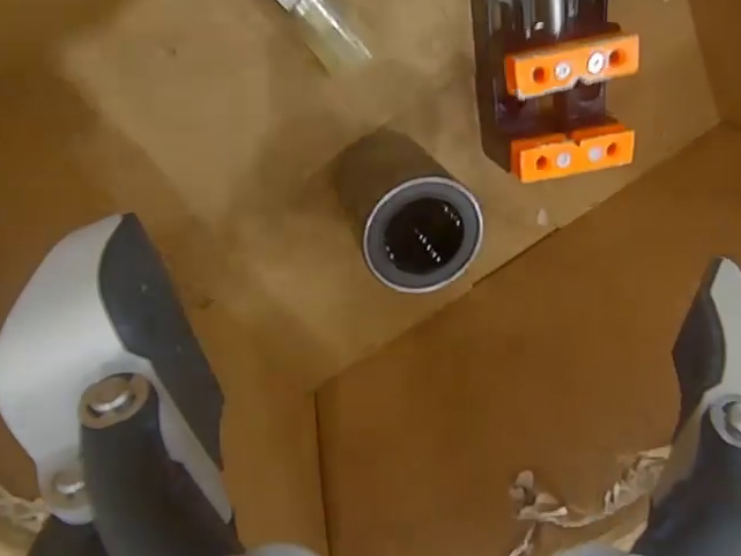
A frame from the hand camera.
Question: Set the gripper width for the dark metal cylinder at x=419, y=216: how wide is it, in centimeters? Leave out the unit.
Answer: 4.4

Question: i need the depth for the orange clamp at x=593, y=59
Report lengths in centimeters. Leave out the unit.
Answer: 23.1

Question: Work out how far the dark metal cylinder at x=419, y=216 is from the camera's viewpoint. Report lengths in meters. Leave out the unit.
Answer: 0.235

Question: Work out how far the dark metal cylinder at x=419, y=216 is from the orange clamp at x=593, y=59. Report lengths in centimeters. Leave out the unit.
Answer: 9.8

